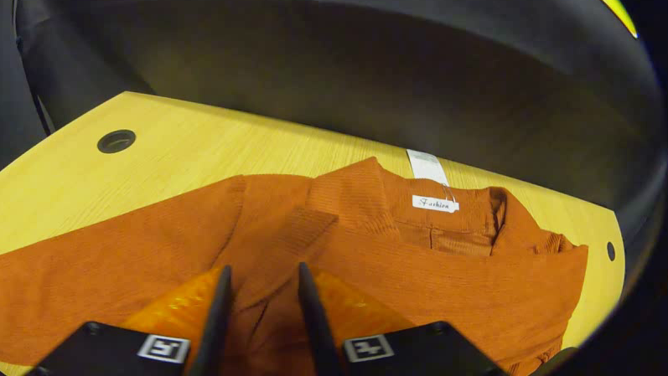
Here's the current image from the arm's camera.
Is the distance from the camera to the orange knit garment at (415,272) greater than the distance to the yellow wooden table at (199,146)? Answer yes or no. No.
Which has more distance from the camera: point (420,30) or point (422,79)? Point (422,79).
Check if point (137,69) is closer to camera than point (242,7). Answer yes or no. No.
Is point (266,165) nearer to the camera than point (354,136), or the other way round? Point (266,165).
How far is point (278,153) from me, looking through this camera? 0.300 m.
